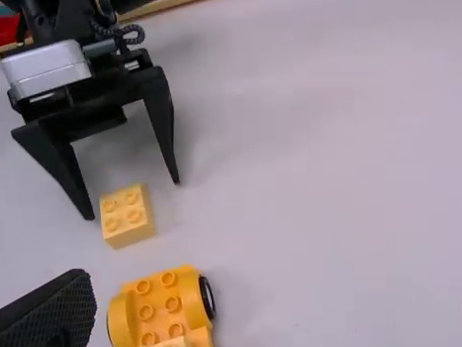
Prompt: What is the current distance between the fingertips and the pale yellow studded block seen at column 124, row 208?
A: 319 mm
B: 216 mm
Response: B

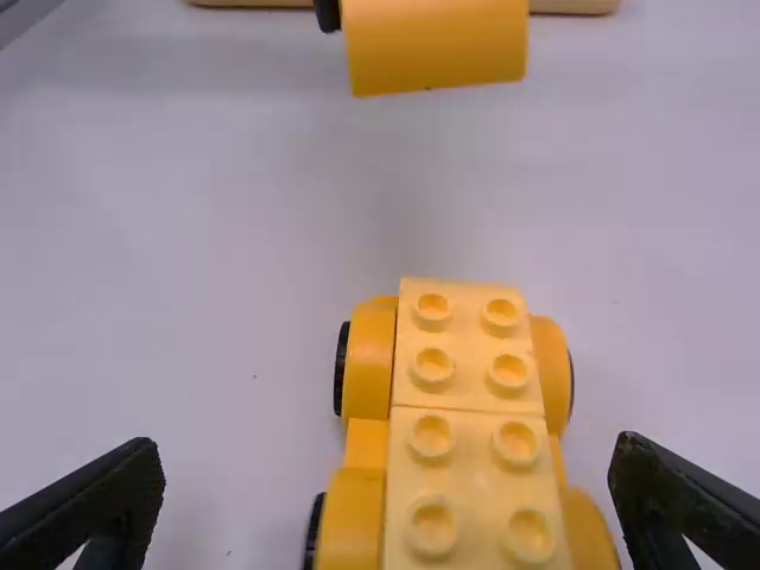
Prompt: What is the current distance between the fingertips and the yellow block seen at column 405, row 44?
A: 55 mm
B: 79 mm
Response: B

